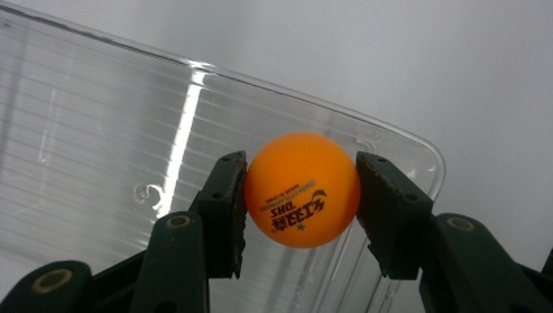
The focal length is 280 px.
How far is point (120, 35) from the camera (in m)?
0.174
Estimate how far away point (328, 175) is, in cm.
7.7
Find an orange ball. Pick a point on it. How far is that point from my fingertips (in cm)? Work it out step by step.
Where the fingertips would meet: pixel (300, 175), depth ≈ 11.4 cm
Orange ball: pixel (301, 188), depth ≈ 7.5 cm
Ahead = object depth - fingertip depth = 7.5 - 11.4 = -3.9 cm
Right of the fingertips ≈ -0.3 cm
Down from the fingertips ≈ 0.1 cm
Straight-line distance = √(ahead² + right² + down²) = √((-3.9)² + (-0.3)² + 0.1²) = 3.9 cm
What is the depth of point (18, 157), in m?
0.190
